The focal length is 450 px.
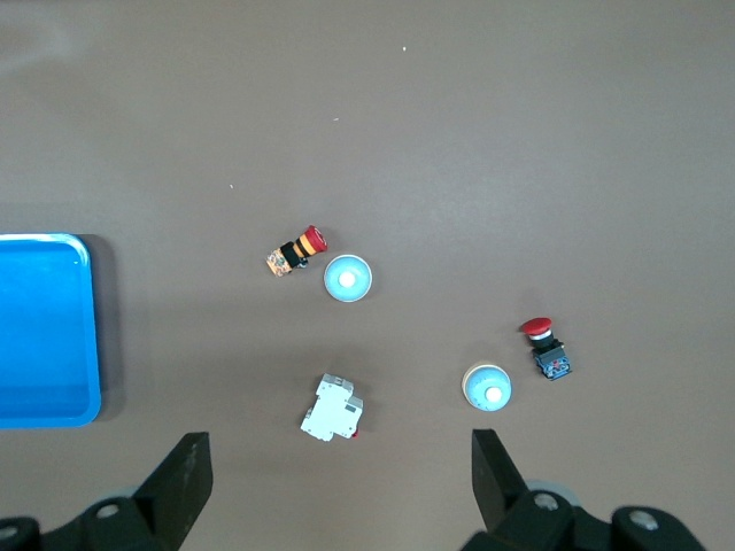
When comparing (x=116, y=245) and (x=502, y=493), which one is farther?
(x=116, y=245)

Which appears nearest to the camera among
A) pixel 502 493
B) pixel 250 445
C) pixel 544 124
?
pixel 502 493

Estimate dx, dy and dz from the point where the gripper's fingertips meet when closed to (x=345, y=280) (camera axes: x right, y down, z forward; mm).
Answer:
(-21, -55, 413)

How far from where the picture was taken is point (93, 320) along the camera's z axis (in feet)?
1.92

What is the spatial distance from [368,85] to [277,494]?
1.909 feet

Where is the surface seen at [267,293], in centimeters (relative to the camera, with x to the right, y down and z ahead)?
(-14.1, 2.2, 61.0)

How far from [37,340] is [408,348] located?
0.52 m

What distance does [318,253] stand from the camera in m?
0.59

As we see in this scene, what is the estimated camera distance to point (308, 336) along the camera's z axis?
61.5cm

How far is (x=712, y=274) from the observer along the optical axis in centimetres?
59.6

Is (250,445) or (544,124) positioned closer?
(544,124)

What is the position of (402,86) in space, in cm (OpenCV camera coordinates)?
(4.3, -25.1, 58.3)

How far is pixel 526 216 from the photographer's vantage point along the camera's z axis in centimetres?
59.5

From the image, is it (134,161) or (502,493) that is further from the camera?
(134,161)

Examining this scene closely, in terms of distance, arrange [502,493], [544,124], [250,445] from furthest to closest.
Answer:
1. [250,445]
2. [544,124]
3. [502,493]

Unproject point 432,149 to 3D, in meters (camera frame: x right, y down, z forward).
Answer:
(0.083, -0.169, 0.590)

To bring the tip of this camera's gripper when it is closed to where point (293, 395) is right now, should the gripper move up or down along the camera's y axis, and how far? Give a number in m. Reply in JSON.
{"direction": "down", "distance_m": 0.106}

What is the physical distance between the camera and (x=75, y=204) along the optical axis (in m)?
0.60

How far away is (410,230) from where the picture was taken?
1.968 feet

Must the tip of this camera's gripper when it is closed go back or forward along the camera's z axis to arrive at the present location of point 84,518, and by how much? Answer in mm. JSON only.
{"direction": "back", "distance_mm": 62}

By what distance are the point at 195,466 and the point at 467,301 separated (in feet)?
1.66

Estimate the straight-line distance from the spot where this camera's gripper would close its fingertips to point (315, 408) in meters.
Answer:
0.44

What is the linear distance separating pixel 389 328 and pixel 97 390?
404mm

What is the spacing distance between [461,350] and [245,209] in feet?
1.16

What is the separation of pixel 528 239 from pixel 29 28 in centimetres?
72.0

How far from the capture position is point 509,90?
581 millimetres

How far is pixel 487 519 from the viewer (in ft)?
0.43
